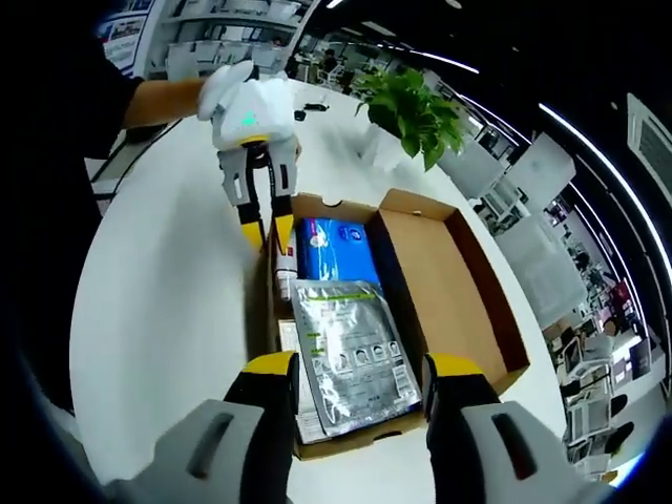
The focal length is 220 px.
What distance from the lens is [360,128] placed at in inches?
34.82

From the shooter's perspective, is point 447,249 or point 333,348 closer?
point 333,348

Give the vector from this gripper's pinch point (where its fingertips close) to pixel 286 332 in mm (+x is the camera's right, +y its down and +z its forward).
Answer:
(-73, 17, 68)

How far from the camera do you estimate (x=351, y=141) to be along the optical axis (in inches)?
28.78

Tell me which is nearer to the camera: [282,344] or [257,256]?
[282,344]

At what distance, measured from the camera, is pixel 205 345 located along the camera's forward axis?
200mm

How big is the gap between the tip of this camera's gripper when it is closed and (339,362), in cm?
8.8

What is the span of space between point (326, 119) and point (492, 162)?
4.364ft

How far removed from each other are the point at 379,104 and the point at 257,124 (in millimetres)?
487

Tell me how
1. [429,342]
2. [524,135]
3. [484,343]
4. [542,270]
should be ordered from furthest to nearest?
[524,135], [542,270], [484,343], [429,342]

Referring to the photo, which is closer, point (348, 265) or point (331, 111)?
point (348, 265)

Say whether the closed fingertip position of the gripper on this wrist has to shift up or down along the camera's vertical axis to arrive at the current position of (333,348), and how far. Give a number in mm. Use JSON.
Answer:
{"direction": "down", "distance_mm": 36}

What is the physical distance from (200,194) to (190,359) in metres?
0.28

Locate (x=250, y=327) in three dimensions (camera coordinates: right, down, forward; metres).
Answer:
(-0.124, 0.087, 0.241)

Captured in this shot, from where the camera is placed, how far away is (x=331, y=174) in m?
0.52

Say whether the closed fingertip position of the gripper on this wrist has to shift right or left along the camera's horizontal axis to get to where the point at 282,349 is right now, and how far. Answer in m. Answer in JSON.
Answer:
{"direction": "left", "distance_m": 0.074}

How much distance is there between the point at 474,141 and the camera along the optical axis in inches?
56.20

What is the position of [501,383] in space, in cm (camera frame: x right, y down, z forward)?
(19.2, 16.4, 20.1)

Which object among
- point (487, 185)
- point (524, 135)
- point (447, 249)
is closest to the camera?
point (447, 249)

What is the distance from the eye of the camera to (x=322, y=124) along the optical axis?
0.74 m

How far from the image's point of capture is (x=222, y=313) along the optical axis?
233 millimetres

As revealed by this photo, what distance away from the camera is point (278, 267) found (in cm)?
26.8

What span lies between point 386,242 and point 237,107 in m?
0.25

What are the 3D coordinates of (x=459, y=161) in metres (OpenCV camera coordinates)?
(0.872, -0.769, 1.533)

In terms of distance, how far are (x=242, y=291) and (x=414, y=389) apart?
24.2 centimetres

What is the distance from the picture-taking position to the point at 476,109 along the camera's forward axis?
14.251 feet

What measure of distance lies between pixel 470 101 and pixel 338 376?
6.83 m
